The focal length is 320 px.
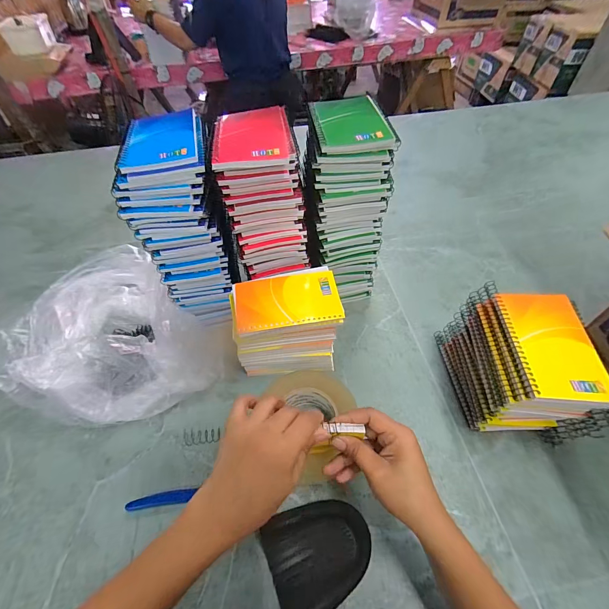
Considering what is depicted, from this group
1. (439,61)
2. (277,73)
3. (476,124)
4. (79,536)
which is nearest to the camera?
(79,536)

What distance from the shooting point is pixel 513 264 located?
0.60 m

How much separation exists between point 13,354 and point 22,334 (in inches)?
1.84

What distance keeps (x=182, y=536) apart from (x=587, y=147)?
1228mm

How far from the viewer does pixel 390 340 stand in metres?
0.52

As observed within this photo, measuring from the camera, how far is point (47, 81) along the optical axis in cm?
157.5

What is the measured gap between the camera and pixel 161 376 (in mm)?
407

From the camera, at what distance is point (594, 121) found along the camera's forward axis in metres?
1.00

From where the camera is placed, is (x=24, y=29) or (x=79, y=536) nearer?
(x=79, y=536)

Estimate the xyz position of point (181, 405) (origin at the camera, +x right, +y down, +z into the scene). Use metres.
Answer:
(-0.183, 0.150, 0.473)

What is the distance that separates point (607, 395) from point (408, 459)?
0.665 feet

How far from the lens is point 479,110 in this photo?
1.06 meters

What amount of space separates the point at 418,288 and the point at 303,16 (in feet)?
7.05

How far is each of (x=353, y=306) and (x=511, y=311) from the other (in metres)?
0.25

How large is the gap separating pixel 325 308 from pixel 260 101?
1367 millimetres

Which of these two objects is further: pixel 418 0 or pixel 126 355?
pixel 418 0

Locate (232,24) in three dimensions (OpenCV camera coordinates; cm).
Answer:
(-29.0, -112.0, 128.0)

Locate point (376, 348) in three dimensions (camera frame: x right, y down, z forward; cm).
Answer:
(11.4, 7.1, 51.1)

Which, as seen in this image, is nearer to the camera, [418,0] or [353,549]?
[353,549]

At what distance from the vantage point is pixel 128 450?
0.43 meters

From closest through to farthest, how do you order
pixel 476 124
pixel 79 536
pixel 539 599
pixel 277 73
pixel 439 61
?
pixel 539 599 < pixel 79 536 < pixel 476 124 < pixel 277 73 < pixel 439 61

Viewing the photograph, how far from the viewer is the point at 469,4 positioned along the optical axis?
1.75 metres

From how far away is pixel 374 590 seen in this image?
1.100ft
